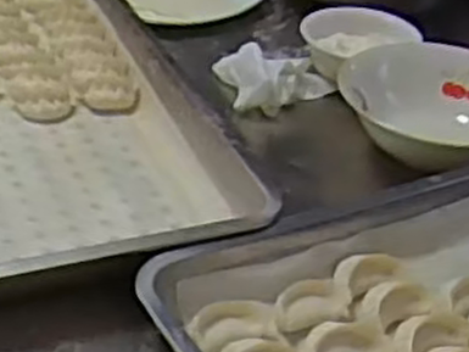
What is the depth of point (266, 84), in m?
0.852
